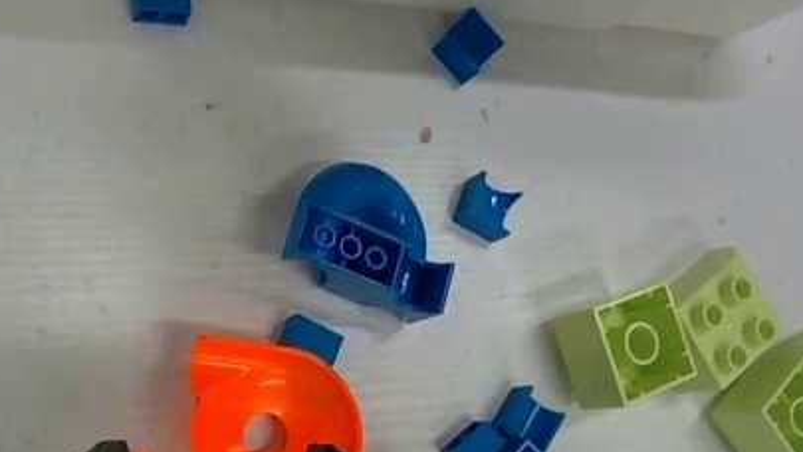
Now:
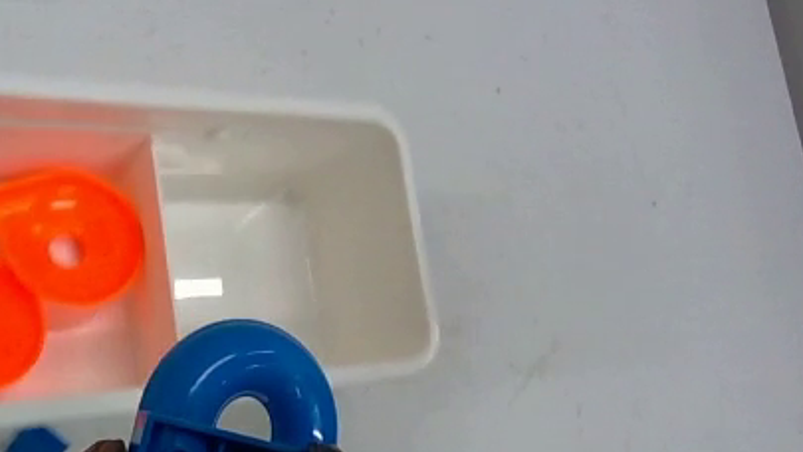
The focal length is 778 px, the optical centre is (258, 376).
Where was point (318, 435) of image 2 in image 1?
moved
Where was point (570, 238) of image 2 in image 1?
out of view
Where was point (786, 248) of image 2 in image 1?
out of view
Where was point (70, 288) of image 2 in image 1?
out of view
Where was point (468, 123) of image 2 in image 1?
out of view
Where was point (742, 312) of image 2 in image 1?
out of view
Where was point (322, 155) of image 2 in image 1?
out of view
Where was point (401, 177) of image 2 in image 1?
out of view
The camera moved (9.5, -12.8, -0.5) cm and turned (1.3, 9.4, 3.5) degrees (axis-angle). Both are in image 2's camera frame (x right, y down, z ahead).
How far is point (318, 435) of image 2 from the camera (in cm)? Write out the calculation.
Match in image 1: it moved, so can't triangulate
Estimated depth ≈ 16.7 cm
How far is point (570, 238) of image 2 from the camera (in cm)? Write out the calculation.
Match in image 1: out of view, so can't triangulate
Estimated depth ≈ 40.4 cm
